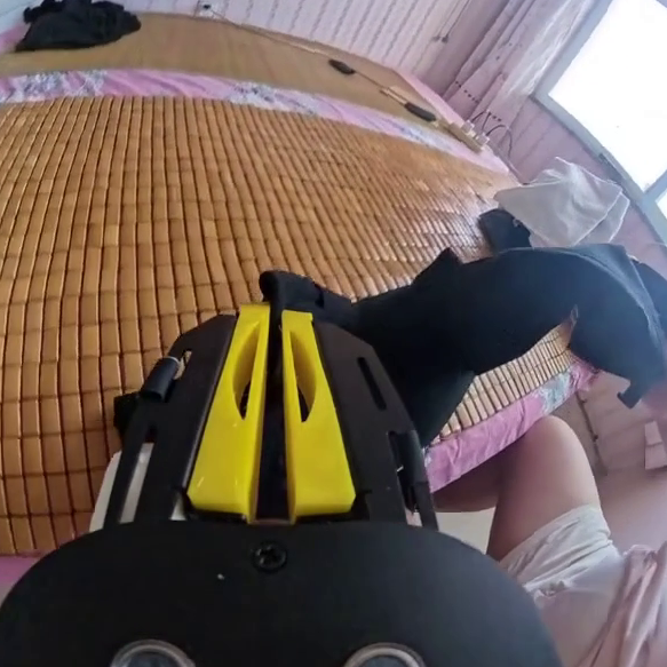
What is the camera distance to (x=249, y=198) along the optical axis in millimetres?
630

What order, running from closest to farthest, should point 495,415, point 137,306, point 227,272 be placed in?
1. point 137,306
2. point 227,272
3. point 495,415

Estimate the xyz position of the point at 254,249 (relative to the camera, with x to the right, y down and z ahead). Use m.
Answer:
(-0.146, -0.156, 0.571)

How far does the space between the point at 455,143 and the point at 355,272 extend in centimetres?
136.8

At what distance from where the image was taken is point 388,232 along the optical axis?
2.607 feet

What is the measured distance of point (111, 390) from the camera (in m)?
0.353

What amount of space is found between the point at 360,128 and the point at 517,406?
1057mm

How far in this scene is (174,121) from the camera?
654 mm

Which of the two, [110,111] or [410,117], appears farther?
[410,117]

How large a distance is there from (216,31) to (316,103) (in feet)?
3.001

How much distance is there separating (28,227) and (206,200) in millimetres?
356

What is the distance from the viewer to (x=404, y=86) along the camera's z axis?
1.749 metres

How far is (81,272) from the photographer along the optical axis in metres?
0.399

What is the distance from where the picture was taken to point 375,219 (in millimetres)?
797

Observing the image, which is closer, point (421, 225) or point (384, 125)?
point (421, 225)

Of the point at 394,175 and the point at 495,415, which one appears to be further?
the point at 394,175

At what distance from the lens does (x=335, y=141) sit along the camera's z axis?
92.5 centimetres

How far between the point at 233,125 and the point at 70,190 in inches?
19.54

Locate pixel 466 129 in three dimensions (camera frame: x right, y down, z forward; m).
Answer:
(0.847, -1.191, 1.623)

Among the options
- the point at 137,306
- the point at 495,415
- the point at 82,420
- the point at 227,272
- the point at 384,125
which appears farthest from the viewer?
the point at 384,125

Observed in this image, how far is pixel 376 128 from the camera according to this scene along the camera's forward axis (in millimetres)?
1126

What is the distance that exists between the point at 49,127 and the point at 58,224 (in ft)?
1.247

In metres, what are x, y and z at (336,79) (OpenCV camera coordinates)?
(0.062, -1.261, 1.298)
